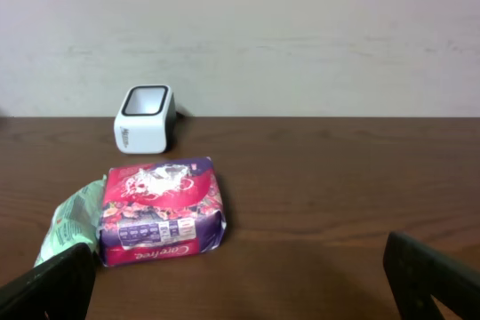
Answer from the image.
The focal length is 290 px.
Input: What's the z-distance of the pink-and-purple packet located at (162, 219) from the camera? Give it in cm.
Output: 28.1 centimeters
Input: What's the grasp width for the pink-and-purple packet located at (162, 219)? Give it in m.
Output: 0.120 meters
